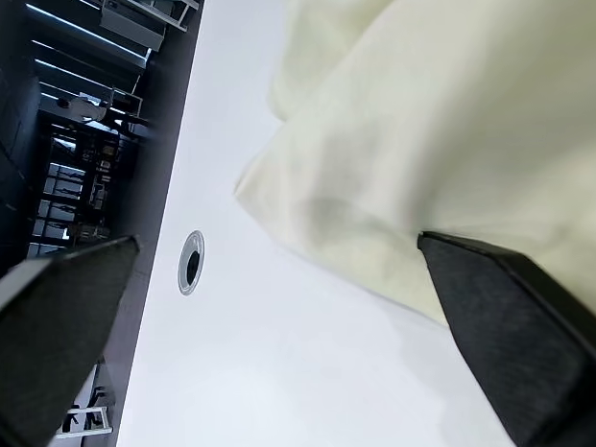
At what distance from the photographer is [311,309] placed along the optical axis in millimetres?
161

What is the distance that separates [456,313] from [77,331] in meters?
0.095

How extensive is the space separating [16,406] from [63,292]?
23mm

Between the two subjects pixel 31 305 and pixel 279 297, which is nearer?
pixel 31 305

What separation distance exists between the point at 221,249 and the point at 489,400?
23.7cm

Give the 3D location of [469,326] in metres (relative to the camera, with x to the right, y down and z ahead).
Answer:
(0.042, 0.025, 0.070)

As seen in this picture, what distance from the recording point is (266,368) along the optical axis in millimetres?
183

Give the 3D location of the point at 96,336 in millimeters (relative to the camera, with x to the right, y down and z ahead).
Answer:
(-53, 30, 75)

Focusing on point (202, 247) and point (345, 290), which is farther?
point (202, 247)

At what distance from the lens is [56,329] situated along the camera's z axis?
0.062m

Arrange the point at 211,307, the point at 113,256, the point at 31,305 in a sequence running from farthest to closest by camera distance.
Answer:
the point at 211,307
the point at 113,256
the point at 31,305

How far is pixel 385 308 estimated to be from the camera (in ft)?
0.405

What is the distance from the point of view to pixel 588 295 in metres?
0.079

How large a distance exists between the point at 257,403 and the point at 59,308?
15.4 centimetres

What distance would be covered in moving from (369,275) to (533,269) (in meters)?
0.072

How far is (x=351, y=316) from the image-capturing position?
0.138 meters

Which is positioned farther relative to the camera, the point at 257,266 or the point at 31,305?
the point at 257,266

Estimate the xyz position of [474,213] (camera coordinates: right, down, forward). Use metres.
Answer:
(0.056, -0.003, 0.092)

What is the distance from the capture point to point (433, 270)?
8.8 centimetres

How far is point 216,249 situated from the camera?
27.8 centimetres

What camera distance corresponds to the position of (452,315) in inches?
3.11

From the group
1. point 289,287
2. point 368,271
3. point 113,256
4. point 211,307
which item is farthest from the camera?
point 211,307
